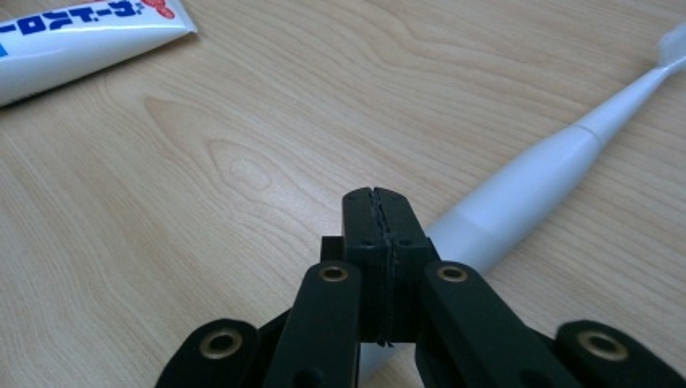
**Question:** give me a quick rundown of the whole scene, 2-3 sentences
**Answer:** A closed two-finger gripper is at the bottom centre, over a light wood-grain surface. A white electric toothbrush runs diagonally from behind the gripper to the upper right. Part of a toothpaste tube with blue lettering is at the top left.

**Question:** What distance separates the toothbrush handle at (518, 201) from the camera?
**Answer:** about 13.4 centimeters

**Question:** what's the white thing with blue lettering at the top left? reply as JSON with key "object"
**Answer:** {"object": "toothpaste tube"}

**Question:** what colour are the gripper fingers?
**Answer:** black

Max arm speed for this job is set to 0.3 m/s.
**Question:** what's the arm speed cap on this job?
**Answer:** 0.3 m/s

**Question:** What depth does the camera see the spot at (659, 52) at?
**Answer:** about 17.0 centimeters

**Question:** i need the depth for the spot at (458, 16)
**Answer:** about 20.2 centimeters

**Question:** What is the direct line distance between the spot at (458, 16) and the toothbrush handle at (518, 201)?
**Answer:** about 12.5 centimeters

